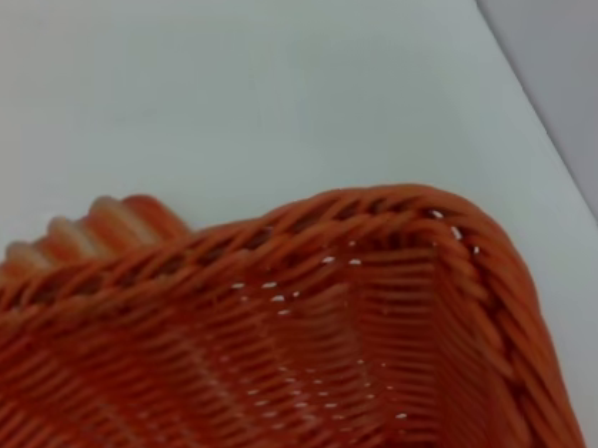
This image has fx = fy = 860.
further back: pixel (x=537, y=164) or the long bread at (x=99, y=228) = pixel (x=537, y=164)
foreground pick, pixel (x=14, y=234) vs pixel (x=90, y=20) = pixel (x=14, y=234)
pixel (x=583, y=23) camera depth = 38.3 cm
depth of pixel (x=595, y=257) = 39.0 cm
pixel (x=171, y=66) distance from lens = 45.0 cm
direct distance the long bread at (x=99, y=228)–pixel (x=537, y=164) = 21.4 cm
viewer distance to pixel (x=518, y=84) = 45.8 cm
